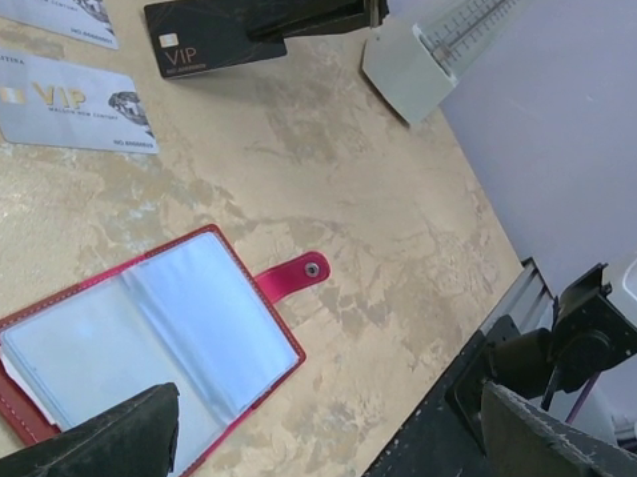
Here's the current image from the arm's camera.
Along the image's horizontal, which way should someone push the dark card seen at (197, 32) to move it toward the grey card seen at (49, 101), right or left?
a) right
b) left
b

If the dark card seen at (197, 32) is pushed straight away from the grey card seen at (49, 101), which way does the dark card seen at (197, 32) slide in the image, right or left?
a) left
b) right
b

